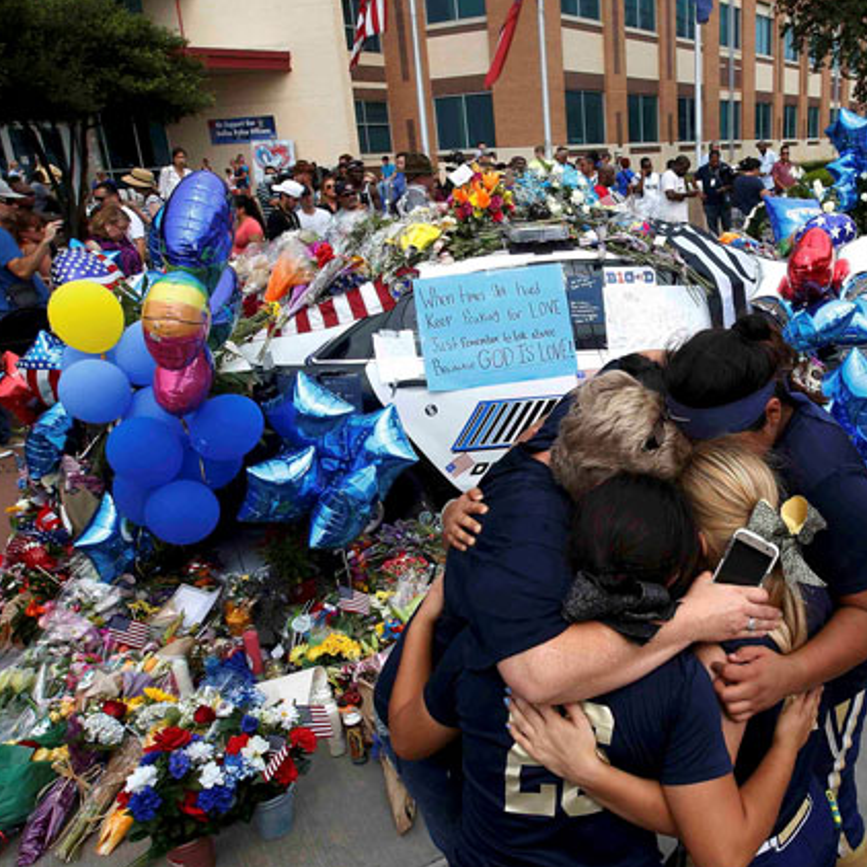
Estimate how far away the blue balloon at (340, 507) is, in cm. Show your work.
Endpoints: (378, 476), (308, 546)
True size ≈ 39.9 cm
Size in the image = √((378 - 308)² + (546 - 476)²) = 99 px
Focal length ≈ 780 px
Depth = focal length · true size / size in the image = 780 · 39.9 / 99 = 314.4 cm
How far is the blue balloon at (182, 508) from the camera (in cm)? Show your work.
Endpoints: (143, 512), (220, 512)
True size ≈ 29.6 cm
Size in the image = 220 - 143 = 77 px
Depth = focal length · true size / size in the image = 780 · 29.6 / 77 = 299.8 cm
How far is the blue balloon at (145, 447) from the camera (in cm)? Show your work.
Endpoints: (105, 452), (184, 452)
True size ≈ 29.2 cm
Size in the image = 184 - 105 = 79 px
Depth = focal length · true size / size in the image = 780 · 29.2 / 79 = 288.3 cm
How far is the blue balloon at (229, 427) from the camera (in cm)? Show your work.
Endpoints: (187, 427), (264, 427)
True size ≈ 29.9 cm
Size in the image = 264 - 187 = 77 px
Depth = focal length · true size / size in the image = 780 · 29.9 / 77 = 302.9 cm
